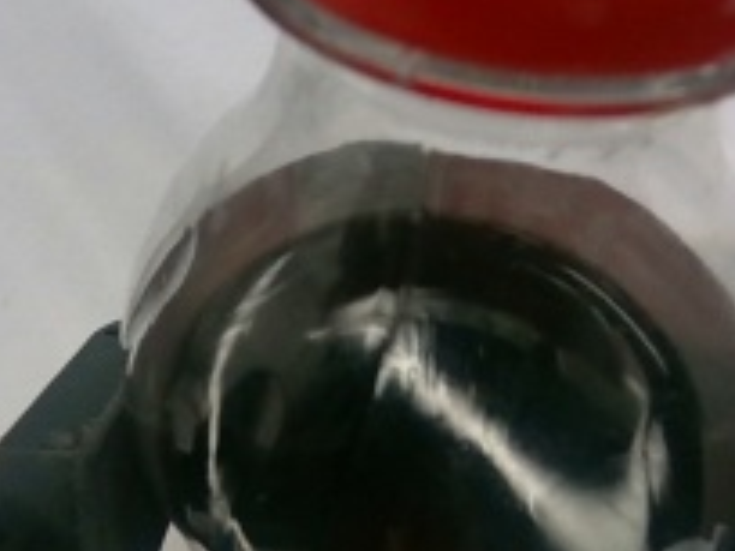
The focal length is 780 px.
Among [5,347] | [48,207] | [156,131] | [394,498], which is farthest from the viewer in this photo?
[156,131]

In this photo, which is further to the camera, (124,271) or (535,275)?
(124,271)

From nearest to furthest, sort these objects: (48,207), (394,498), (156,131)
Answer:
(394,498)
(48,207)
(156,131)

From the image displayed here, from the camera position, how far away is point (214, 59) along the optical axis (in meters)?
0.283

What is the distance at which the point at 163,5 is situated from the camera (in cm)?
29.7

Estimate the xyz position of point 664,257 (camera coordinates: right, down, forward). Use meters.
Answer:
(0.029, -0.002, 0.077)

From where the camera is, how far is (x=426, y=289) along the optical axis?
71 millimetres

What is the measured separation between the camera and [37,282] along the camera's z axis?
0.730ft

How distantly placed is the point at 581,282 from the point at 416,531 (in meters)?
0.027

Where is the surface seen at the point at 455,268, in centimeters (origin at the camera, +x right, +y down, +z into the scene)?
(0.8, -0.1, 7.2)

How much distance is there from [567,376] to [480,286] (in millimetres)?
11

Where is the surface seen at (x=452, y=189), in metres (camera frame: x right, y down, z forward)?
(0.008, -0.008, 0.073)

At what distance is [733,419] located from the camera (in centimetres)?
7.9

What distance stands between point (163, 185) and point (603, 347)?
0.652ft

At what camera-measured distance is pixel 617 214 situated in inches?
2.97

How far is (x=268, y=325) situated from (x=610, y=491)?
35 mm

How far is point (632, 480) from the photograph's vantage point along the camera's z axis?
7.1 centimetres

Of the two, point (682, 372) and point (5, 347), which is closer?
point (682, 372)

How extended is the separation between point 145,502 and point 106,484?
0.011 m

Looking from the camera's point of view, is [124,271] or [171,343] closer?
[171,343]

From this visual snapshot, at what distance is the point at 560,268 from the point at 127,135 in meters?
0.215

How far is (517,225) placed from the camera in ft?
0.239

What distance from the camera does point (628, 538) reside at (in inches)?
2.79
